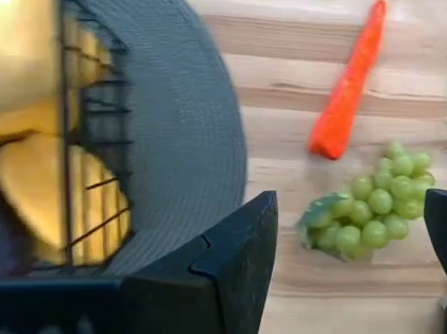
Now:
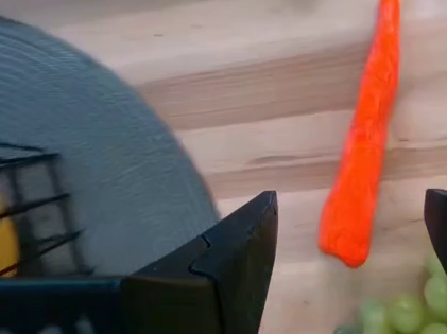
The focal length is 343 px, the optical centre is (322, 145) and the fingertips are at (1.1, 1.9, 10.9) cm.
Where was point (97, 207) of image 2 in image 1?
[150, 95]
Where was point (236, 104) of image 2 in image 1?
[270, 44]
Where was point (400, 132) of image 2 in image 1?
[372, 85]
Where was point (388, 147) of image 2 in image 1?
[363, 94]
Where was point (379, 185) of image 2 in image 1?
[354, 117]
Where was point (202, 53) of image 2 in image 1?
[254, 5]
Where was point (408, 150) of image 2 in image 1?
[375, 97]
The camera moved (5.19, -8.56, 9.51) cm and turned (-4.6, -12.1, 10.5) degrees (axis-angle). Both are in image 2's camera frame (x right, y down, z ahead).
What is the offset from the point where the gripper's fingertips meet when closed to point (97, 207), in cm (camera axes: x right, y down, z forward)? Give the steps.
Match in image 1: (150, 95)
Lens distortion: small
Corrected for the turn = (150, 95) rotated by (4.6, 12.1, -10.5) degrees = (223, 96)
Parallax in x = 223 - 97 = 126 px
Pixels from centre = 223 - 322 = -99 px
Depth = (focal length × move right - pixels from centre × move ahead) / parallax = (343 × 5.19 - (-99) × 9.51) / 126 = (1780.17 - (-941.49)) / 126 = 2721.66 / 126 = 21.6 cm
Right of the camera = (x - centre x) × depth / focal length = (97 - 322) × 21.6 / 343 = -14.2 cm
Down from the camera = (y - centre y) × depth / focal length = (207 - 145) × 21.6 / 343 = 3.9 cm
Offset = (right, down, depth) - fingertips = (-14.2, 3.9, 21.6) - (1.1, 1.9, 10.9) = (-15.3, 2.0, 10.7) cm
If I closed now, would that point be between the fingertips? no
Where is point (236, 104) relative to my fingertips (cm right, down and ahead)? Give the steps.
Match in image 1: (270, 44)
Lens distortion: small
Corrected for the turn = (270, 44) rotated by (4.6, 12.1, -10.5) degrees = (322, 20)
Parallax in x = 322 - 236 = 86 px
Pixels from centre = 322 - 322 = 0 px
Depth = (focal length × move right - pixels from centre × move ahead) / parallax = (343 × 5.19 - 0 × 9.51) / 86 = (1780.17 - 0) / 86 = 1780.17 / 86 = 20.7 cm
Right of the camera = (x - centre x) × depth / focal length = (236 - 322) × 20.7 / 343 = -5.2 cm
Down from the camera = (y - centre y) × depth / focal length = (104 - 145) × 20.7 / 343 = -2.5 cm
Offset = (right, down, depth) - fingertips = (-5.2, -2.5, 20.7) - (1.1, 1.9, 10.9) = (-6.3, -4.4, 9.8) cm
If I closed now, would that point be between the fingertips? no
